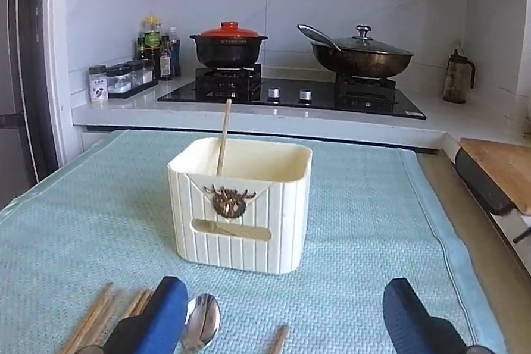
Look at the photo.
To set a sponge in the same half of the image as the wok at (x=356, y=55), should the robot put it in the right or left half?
right
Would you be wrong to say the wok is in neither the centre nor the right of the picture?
yes
